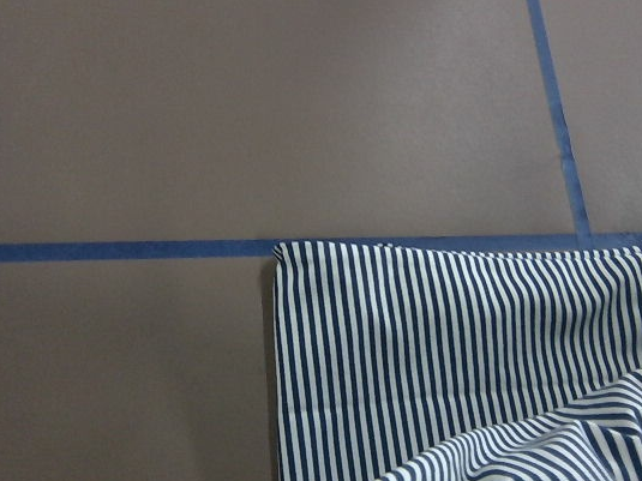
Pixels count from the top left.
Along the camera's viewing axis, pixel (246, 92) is 34.2 centimetres out.
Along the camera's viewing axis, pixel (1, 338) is 28.9 centimetres out.
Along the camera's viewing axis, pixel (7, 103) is 32.5 centimetres out.
